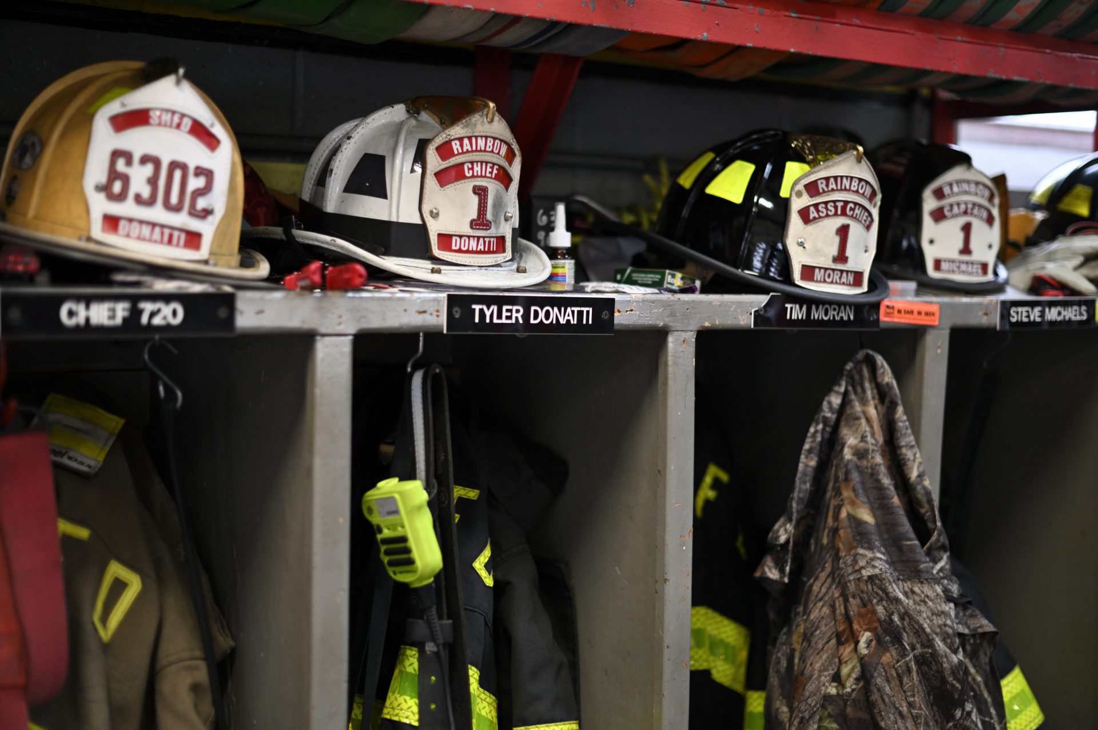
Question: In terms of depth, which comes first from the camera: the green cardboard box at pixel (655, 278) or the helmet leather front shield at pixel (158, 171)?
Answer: The helmet leather front shield

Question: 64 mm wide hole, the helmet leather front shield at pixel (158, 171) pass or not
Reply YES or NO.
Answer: NO

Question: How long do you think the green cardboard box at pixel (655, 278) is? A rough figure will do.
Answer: 9 cm

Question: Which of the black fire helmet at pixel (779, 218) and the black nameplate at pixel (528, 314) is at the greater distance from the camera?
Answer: The black fire helmet

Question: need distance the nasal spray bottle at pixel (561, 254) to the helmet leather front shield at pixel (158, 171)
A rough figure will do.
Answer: 44 cm

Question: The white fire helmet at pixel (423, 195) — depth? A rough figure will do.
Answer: 135 cm

